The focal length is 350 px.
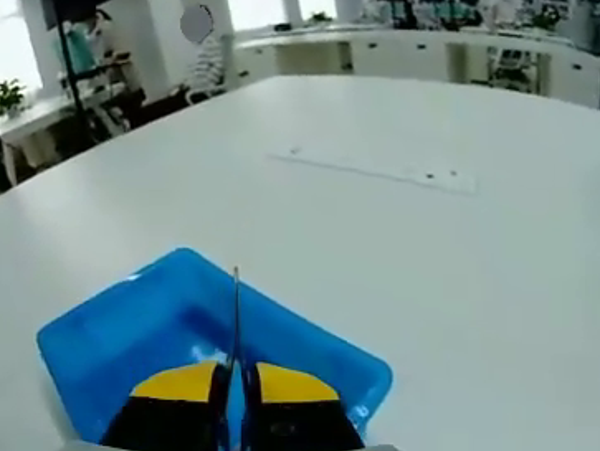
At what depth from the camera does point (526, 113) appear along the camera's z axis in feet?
1.915

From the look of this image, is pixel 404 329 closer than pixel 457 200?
Yes

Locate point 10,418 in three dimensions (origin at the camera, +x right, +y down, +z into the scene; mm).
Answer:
(-191, 147, 154)

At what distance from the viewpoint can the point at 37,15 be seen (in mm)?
2657

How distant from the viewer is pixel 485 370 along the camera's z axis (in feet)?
0.615

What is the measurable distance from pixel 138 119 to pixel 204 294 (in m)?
2.410

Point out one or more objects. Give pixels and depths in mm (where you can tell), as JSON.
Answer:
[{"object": "tweezers", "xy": [237, 341]}, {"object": "container", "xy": [128, 334], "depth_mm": 211}]

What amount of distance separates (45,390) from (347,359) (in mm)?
210

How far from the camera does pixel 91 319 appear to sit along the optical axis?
0.623 ft

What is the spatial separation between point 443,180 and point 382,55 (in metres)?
2.322

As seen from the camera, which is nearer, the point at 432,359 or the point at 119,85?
the point at 432,359

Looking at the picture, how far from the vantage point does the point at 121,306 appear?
205mm

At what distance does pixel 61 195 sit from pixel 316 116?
1.597ft

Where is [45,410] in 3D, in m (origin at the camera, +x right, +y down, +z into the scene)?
(-0.165, 0.135, 0.168)

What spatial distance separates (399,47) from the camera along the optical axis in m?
2.227

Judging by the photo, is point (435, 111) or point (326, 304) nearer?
point (326, 304)

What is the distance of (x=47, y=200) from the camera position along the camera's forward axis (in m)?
0.462

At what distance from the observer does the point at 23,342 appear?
217 millimetres
